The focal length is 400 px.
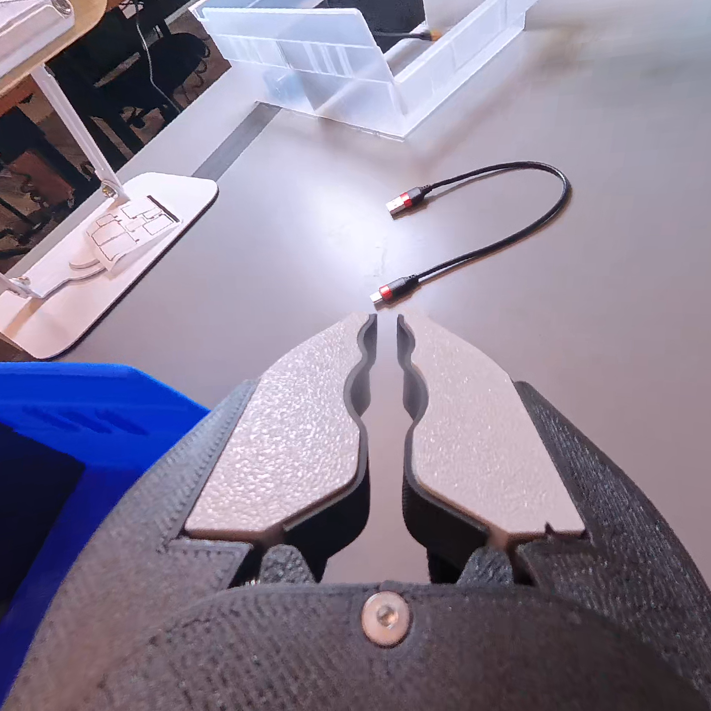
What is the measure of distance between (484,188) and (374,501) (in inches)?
8.98

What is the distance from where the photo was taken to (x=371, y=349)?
0.123 m

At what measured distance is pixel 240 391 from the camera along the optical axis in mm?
95

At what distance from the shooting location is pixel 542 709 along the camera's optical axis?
0.139ft

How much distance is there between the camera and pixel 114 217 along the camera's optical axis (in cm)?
43.1

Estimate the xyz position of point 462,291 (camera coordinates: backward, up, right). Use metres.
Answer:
(-0.243, 0.041, 0.068)

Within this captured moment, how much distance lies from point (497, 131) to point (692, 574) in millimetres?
341

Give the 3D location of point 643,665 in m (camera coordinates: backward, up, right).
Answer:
(-0.044, -0.036, 0.033)

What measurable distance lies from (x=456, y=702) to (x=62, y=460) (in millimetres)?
284

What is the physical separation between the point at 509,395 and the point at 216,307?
0.272m

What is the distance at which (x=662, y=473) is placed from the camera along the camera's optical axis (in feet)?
0.517

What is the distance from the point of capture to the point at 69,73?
4.820 ft

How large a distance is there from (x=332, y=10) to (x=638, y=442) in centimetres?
34.2

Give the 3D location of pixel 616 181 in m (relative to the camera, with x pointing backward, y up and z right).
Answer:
(-0.243, 0.114, 0.170)

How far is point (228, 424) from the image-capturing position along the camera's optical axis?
86 millimetres

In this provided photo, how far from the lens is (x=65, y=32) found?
0.322 meters

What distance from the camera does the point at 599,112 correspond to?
282mm
